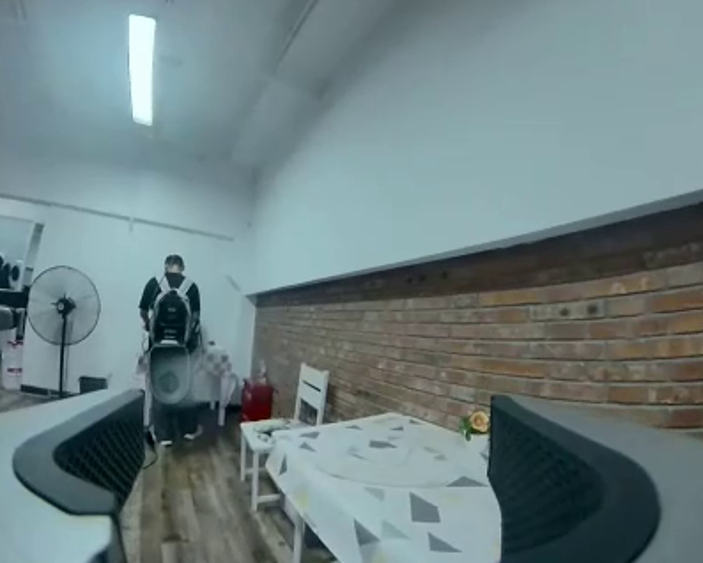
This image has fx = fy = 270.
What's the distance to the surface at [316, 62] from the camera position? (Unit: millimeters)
The distance between the lens and the surface at [316, 62] is 1733 millimeters.
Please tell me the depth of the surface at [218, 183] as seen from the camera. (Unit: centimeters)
The surface at [218, 183] has a depth from the camera of 301 centimeters.
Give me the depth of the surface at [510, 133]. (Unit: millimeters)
The distance from the camera to the surface at [510, 133] is 752 millimeters.
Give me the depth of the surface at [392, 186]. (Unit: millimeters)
The surface at [392, 186] appears at a camera distance of 1199 millimeters.
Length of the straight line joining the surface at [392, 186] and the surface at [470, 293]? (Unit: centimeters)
The segment joining the surface at [392, 186] and the surface at [470, 293] has a length of 58 centimeters.
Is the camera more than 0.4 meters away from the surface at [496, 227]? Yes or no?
yes
